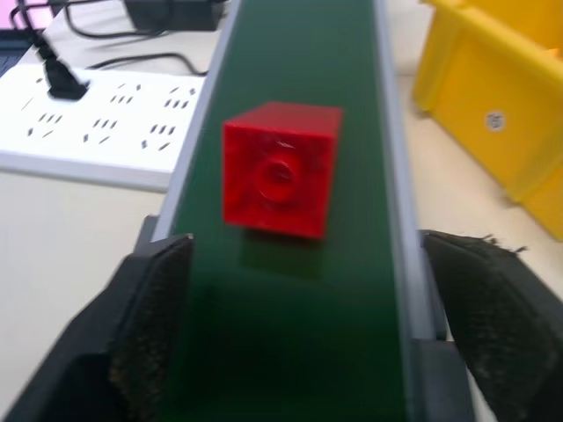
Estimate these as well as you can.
[request] depth from camera for point (263, 251)
(in mm) Answer in a sentence.
[reply] I'd estimate 122 millimeters.
[request] depth from camera for point (322, 224)
(in mm) Tell me briefly.
[reply] Depth: 107 millimeters.
[request] How far back from the lens is point (135, 162) in mm? Answer in a sentence.
[reply] Its depth is about 218 millimeters.
[request] What's the distance from my viewpoint to point (250, 289) in mm? Answer in a sentence.
[reply] I'd say 114 millimeters.
[request] Please compute the straight-line distance between point (250, 289) and point (86, 129). (in mm) Tell me briefly.
[reply] approx 196 millimeters
[request] Which is farther away in this picture, point (360, 72) or point (410, 222)? Answer in a sentence.
[reply] Point (360, 72) is more distant.
